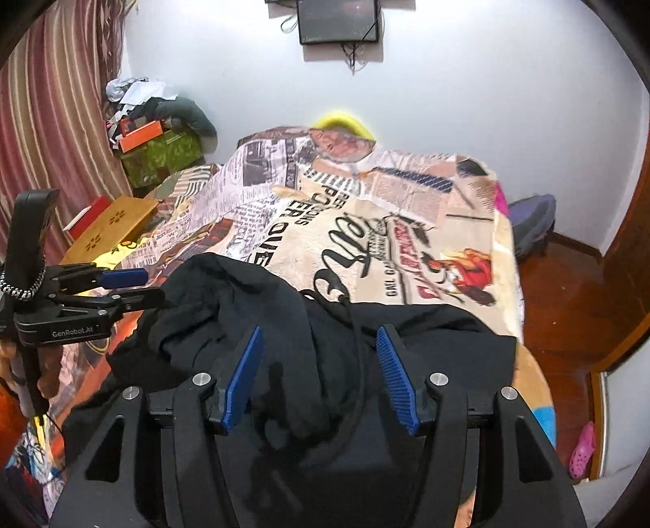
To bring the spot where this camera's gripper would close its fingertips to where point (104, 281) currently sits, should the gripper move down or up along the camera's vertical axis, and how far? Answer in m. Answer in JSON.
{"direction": "up", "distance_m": 0.025}

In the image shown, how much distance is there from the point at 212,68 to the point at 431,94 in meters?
1.27

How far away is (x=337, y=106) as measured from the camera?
1130 mm

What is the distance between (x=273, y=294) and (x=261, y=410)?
0.10 meters

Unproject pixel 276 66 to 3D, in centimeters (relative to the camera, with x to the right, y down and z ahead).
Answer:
(-22.3, -111.2, 102.3)

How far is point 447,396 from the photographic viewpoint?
64mm

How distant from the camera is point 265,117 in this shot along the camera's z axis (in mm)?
1280

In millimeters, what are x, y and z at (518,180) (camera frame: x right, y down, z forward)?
(1169, -518, 1034)

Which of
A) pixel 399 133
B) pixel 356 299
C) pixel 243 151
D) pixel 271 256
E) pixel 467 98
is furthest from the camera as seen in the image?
pixel 399 133

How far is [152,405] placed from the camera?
0.06 meters

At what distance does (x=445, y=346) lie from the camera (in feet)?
0.72

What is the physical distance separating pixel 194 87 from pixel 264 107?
0.55 m

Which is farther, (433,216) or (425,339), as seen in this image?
(433,216)

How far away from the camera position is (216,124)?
136.6cm

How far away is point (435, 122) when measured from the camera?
1026 millimetres

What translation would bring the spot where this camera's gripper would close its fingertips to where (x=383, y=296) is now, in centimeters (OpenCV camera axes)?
(7.7, -0.5, 15.9)

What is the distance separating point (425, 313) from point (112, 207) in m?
1.10

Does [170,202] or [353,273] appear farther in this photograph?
[170,202]

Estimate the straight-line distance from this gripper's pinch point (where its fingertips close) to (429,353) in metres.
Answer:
0.15

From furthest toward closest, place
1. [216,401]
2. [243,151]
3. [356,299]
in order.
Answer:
[243,151] > [356,299] > [216,401]

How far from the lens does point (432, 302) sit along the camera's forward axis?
0.28m

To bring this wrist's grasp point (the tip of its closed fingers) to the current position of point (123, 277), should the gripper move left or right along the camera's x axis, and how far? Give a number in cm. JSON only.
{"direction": "left", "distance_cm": 19.3}

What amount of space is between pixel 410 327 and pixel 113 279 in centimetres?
30.2

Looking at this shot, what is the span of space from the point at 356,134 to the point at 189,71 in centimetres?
119.1

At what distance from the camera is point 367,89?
1016 millimetres

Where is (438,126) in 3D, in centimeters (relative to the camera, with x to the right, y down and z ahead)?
(63.1, -74.2, 103.6)

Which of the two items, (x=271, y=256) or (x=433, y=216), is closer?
(x=271, y=256)
